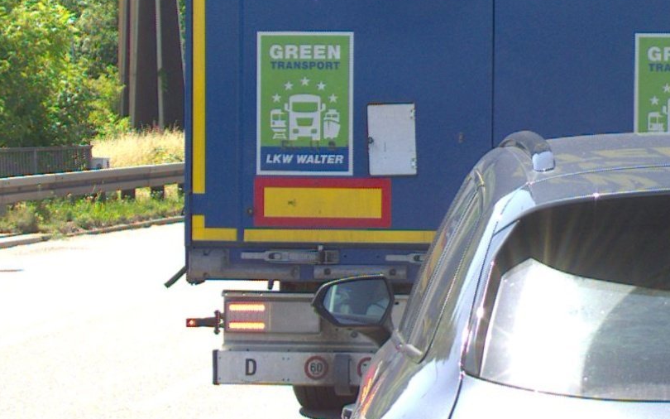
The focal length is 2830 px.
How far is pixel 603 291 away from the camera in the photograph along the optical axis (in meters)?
4.52

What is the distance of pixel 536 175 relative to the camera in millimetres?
5425

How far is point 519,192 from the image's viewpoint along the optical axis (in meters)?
5.23

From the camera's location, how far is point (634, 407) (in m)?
4.34

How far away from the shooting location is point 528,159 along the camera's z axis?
18.8 ft

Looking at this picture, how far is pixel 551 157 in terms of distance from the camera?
5616 millimetres

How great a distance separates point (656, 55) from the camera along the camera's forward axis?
37.3 feet

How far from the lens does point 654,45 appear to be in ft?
37.3
